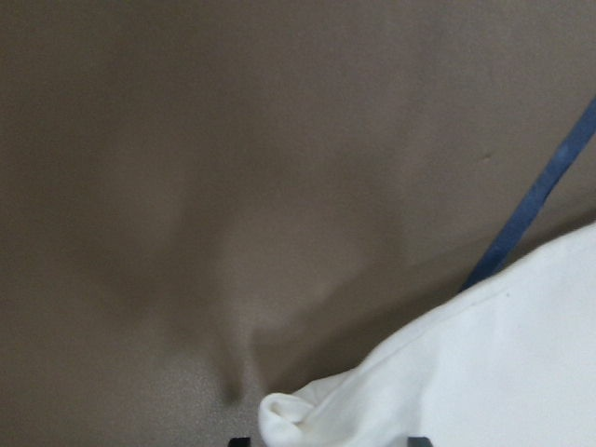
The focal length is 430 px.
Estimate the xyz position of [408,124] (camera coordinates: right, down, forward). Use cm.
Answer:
(3.9, -3.6, 15.4)

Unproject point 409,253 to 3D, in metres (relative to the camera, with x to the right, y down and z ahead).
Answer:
(0.042, 0.011, 0.166)

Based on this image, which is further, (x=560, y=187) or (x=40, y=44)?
(x=560, y=187)

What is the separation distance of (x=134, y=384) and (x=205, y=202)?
0.071 meters

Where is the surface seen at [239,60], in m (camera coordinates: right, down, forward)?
(-0.019, -0.053, 0.139)

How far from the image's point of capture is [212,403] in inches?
6.46

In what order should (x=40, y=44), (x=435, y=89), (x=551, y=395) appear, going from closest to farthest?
(x=40, y=44), (x=435, y=89), (x=551, y=395)

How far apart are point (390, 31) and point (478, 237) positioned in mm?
84

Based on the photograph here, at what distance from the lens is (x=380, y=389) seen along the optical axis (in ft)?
0.521

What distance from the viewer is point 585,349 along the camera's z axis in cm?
18.3

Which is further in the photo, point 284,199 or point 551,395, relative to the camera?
point 551,395

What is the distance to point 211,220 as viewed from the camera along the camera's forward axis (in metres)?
0.148

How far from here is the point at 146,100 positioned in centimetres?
13.6

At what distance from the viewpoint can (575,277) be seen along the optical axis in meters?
0.176

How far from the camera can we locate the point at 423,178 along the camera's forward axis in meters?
0.160

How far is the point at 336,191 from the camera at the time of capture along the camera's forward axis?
155 millimetres

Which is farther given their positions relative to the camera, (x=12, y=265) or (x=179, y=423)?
(x=179, y=423)

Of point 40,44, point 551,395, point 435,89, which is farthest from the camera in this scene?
point 551,395

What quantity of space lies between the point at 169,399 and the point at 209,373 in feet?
0.057

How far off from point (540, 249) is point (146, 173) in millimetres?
151

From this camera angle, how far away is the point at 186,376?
160 millimetres

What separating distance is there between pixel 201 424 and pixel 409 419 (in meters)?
0.079
